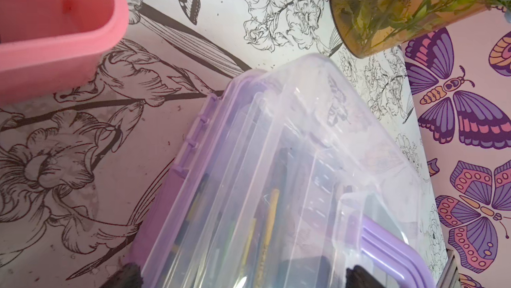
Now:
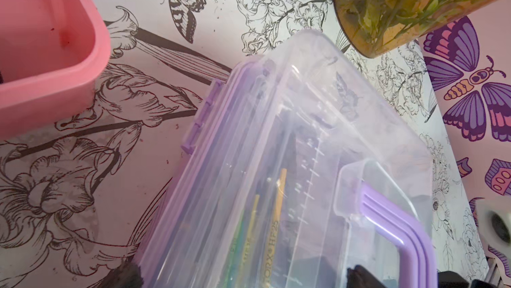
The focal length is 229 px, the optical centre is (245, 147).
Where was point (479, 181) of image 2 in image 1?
[445, 180]
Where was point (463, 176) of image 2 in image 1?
[432, 175]
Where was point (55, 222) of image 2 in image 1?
[53, 197]
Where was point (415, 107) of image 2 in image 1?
[395, 109]
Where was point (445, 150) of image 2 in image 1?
[418, 151]
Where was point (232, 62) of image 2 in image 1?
[234, 48]
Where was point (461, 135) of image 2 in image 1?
[432, 138]
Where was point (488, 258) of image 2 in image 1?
[447, 250]
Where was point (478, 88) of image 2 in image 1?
[450, 95]
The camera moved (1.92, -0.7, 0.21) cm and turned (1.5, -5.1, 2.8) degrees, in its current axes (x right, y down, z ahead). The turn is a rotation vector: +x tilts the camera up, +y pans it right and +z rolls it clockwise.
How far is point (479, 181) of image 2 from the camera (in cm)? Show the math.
Same point in image 1: (445, 180)
Lens distortion: small
With the camera's turn undone = (445, 180) rotated by (-1.5, 5.1, -2.8) degrees = (487, 178)
Disparity in x = 487 − 479 = 8 px, too small to triangulate
Depth by eye ≈ 52.7 cm
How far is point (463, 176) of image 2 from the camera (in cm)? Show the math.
Same point in image 1: (432, 175)
Lens distortion: small
With the camera's turn undone = (432, 175) rotated by (-1.5, 5.1, -2.8) degrees = (471, 173)
Disparity in x = 471 − 463 = 8 px, too small to triangulate
Depth by eye ≈ 54.7 cm
